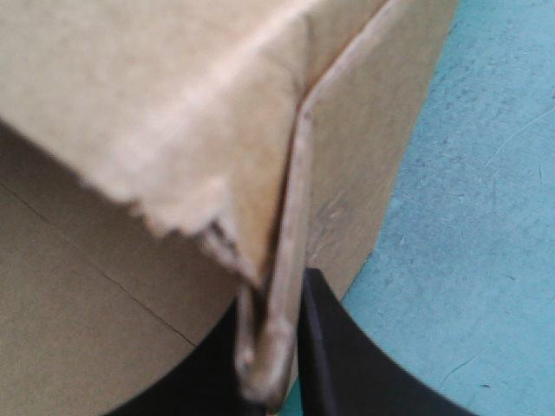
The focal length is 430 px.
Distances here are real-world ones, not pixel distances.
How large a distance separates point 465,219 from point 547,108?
0.307 feet

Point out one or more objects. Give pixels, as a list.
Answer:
- box (131,104)

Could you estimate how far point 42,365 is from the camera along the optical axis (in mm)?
224

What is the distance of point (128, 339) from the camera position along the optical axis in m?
0.223

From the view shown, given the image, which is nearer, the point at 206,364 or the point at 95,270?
the point at 206,364

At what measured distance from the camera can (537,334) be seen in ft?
0.703

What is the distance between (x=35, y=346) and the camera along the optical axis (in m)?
0.227

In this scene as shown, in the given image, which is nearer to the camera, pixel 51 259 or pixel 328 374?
pixel 328 374

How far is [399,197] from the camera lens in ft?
0.822

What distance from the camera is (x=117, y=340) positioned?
22.4 cm

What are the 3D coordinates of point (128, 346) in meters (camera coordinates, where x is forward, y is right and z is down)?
(0.223, -0.076, 0.082)

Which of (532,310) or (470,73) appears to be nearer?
(532,310)

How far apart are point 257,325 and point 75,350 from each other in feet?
0.584

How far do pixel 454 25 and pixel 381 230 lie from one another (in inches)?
6.37

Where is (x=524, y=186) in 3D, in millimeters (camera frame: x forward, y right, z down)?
(247, 141, -1)

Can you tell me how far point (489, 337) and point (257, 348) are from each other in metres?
0.180

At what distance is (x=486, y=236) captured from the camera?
23.7 cm

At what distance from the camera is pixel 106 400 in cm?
21.5
